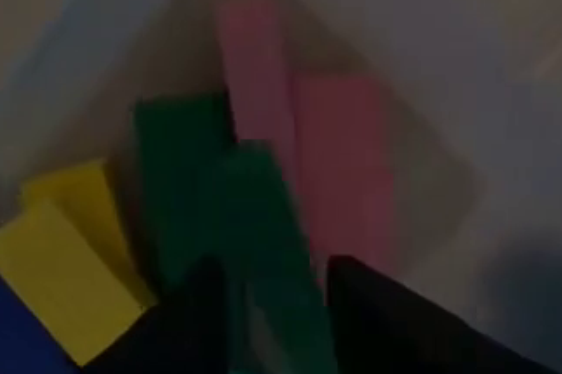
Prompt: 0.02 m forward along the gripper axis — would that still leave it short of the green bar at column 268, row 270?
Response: yes

